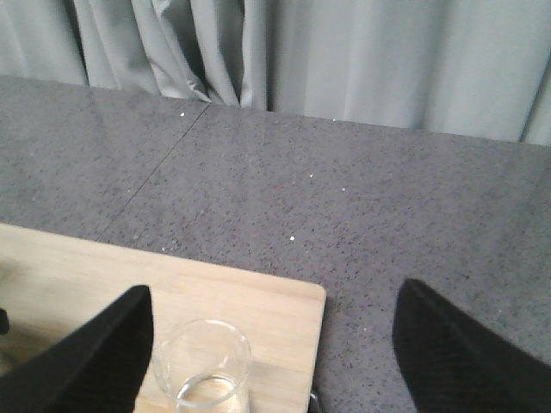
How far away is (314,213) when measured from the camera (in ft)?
1.426

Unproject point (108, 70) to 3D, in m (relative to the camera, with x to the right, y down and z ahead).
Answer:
(-0.256, -0.190, 0.636)

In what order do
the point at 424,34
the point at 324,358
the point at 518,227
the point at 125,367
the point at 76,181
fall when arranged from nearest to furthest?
the point at 125,367 → the point at 324,358 → the point at 518,227 → the point at 76,181 → the point at 424,34

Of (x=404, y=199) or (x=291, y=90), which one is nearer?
(x=404, y=199)

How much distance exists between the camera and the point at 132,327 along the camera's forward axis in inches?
3.77

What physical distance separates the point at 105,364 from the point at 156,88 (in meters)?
0.619

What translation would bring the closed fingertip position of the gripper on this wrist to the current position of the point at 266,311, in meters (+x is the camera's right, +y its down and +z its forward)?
(-0.010, 0.053, 0.196)

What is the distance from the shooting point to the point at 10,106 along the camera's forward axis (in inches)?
23.49

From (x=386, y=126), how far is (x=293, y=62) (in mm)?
159

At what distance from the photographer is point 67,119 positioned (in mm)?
573

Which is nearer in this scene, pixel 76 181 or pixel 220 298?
pixel 220 298

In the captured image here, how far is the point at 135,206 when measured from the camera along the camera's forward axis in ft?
1.424

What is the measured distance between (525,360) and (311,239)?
329mm

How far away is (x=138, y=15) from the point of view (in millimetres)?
574

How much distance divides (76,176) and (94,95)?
0.215 m

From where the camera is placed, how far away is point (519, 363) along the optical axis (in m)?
0.074

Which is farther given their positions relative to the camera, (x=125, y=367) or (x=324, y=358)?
(x=324, y=358)

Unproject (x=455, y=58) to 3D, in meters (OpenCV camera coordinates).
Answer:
(0.221, -0.174, 0.531)

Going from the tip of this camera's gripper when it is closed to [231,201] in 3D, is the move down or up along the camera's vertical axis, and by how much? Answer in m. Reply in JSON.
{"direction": "up", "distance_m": 0.027}

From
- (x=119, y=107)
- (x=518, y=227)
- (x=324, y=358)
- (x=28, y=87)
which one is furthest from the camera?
(x=28, y=87)

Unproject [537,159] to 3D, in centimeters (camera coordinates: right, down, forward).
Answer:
(32.4, -4.7, 53.2)

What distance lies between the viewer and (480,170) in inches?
20.02

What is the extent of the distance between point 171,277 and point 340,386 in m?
0.150

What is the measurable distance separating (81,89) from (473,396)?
0.693 m

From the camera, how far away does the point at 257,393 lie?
26.5cm

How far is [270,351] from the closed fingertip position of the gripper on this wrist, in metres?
0.186

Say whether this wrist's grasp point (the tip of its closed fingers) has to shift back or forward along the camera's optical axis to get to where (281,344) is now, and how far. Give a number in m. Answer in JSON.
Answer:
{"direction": "forward", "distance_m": 0.176}
